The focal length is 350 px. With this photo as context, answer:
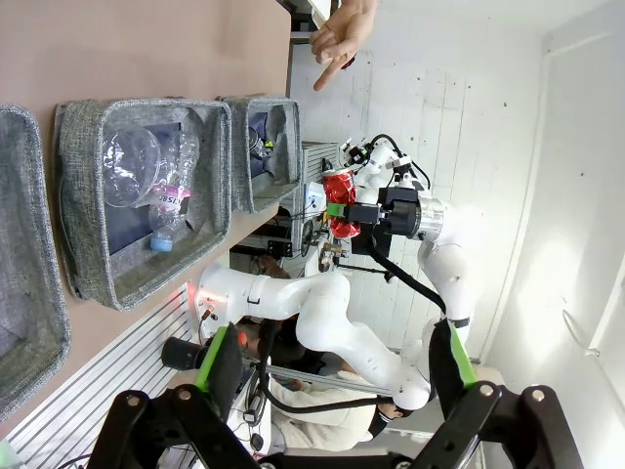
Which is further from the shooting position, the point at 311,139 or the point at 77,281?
the point at 311,139

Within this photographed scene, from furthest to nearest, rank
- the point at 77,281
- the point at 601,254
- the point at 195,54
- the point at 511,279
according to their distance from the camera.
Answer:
the point at 511,279, the point at 601,254, the point at 195,54, the point at 77,281

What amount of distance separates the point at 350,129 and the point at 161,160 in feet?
10.55

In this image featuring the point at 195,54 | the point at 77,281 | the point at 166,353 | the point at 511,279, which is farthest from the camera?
the point at 511,279

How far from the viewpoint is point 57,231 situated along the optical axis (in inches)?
12.03

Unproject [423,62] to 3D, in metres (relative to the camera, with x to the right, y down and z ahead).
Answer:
(1.049, -1.742, 3.066)

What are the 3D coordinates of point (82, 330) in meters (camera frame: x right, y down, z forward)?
(-0.290, 0.113, 0.363)

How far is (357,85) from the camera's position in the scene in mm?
3294

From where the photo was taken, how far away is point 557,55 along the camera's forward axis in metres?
2.40

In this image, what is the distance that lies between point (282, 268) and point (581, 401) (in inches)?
89.66

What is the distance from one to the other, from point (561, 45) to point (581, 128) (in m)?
0.91

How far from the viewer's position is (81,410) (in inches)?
19.59

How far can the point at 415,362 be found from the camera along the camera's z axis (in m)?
0.86

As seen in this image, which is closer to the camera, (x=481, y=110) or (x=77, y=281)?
(x=77, y=281)

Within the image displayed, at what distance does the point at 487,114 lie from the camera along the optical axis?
305.0cm

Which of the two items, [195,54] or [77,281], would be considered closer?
[77,281]

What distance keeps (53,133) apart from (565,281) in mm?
2994

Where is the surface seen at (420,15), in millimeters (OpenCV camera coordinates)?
(1027, -2214, 2898)

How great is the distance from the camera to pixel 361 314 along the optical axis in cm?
399.4

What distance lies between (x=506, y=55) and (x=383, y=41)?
4.093 feet

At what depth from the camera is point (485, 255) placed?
347.0 centimetres

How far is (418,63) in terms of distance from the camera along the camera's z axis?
308.5 centimetres

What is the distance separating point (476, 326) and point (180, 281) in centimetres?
391.0
